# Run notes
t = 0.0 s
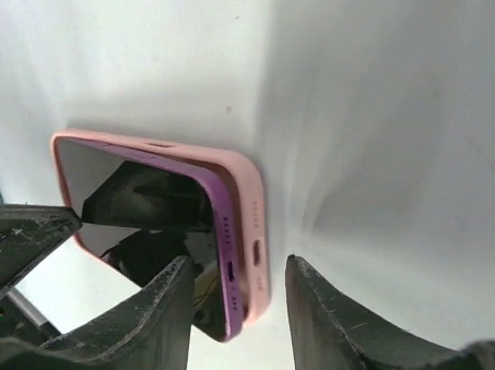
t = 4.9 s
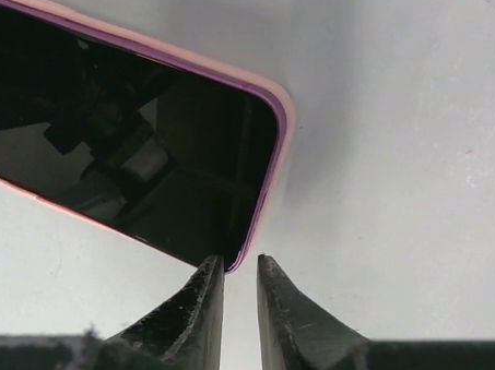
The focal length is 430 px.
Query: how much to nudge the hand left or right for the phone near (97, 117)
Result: Just about 54 millimetres to the left.
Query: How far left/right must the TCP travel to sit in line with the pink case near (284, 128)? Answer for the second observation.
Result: My estimate is 17 millimetres to the right.
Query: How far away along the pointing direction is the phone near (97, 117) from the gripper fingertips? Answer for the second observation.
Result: 51 millimetres.
